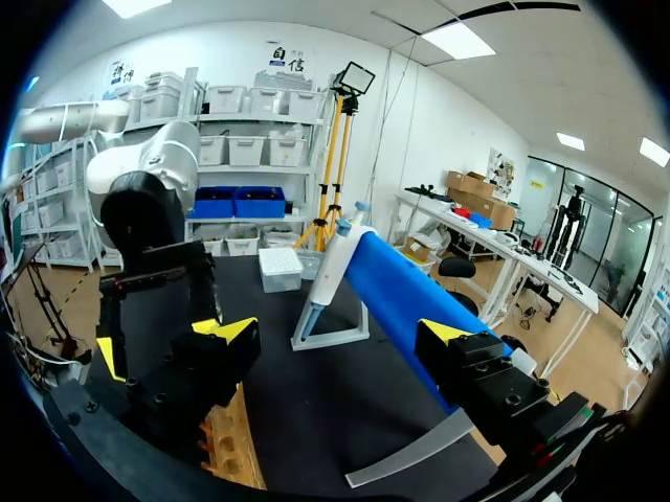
The camera sees the surface at x=459, y=316 at a depth of 0.14m.
Measured from the camera, the surface at x=396, y=151 is 2.53m away.
The surface at x=459, y=316 lies at a distance from the surface at x=396, y=151 of about 2.76m.
Looking at the surface at x=479, y=210 and the surface at x=466, y=313, what sits nearer the lens is the surface at x=466, y=313.
